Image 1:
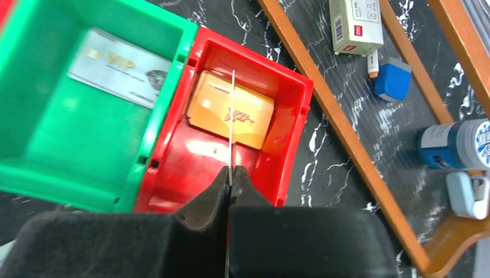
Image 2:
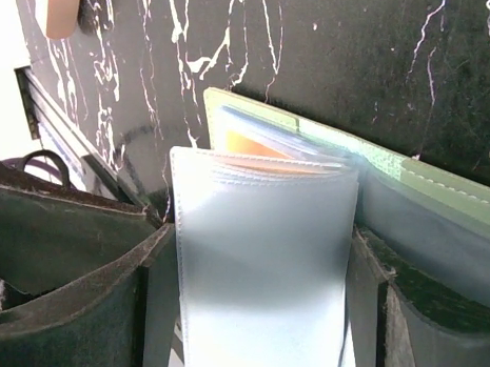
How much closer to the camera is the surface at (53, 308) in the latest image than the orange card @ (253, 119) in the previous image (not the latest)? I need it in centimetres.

20.4

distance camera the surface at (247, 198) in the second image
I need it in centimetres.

13.3

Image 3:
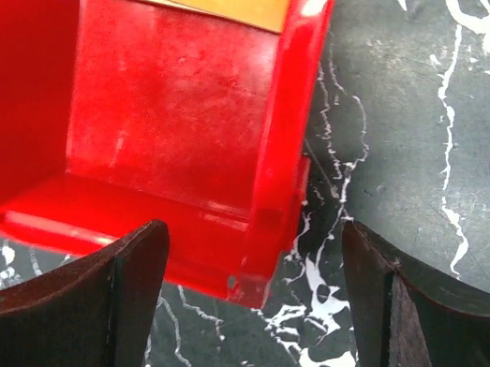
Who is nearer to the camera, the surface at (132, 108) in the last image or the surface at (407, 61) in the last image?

surface at (407, 61) in the last image

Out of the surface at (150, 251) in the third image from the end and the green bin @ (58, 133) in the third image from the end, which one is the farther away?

green bin @ (58, 133) in the third image from the end

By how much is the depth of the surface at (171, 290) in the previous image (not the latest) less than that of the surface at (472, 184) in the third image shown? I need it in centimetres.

3.6

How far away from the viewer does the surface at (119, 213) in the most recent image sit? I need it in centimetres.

17.4

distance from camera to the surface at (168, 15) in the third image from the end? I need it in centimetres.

20.8

